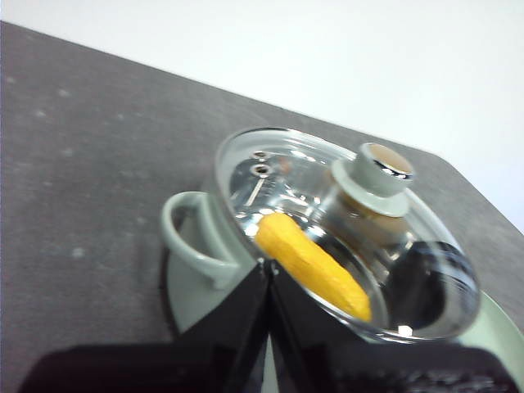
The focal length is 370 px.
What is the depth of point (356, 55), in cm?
83.0
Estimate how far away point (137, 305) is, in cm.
32.1
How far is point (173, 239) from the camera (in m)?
0.228
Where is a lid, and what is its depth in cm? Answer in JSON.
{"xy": [352, 237], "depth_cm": 38.6}
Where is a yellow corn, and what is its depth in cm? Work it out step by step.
Pixel: (311, 264)
Edges: (261, 219), (368, 319)
Size in the image = √((368 − 261)² + (319 − 219)²) = 146 px
True size ≈ 12.8 cm
Distance from the camera = focal length × true size / size in the image = 370 × 12.8 / 146 = 32.4 cm
